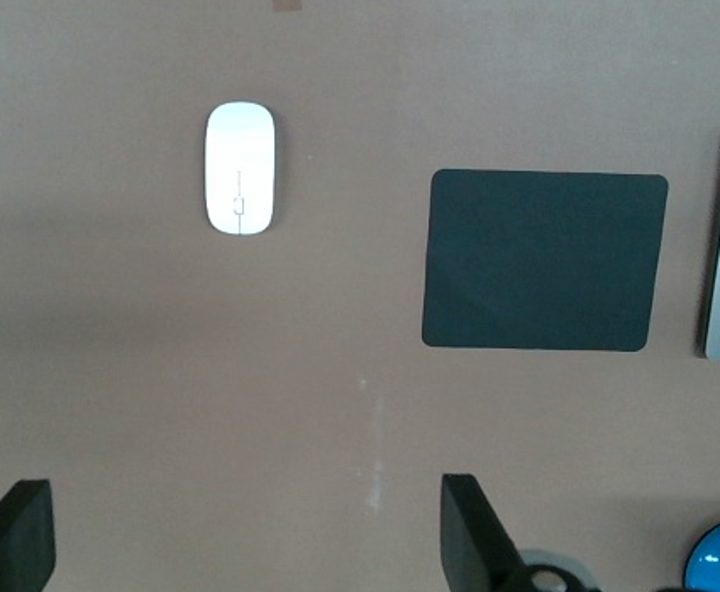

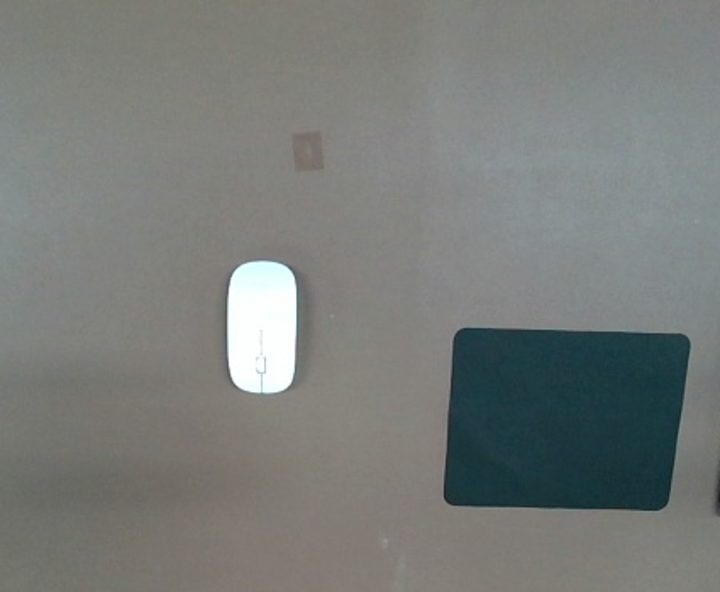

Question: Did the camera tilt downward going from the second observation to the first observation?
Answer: Yes

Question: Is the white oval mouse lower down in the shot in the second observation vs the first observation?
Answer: Yes

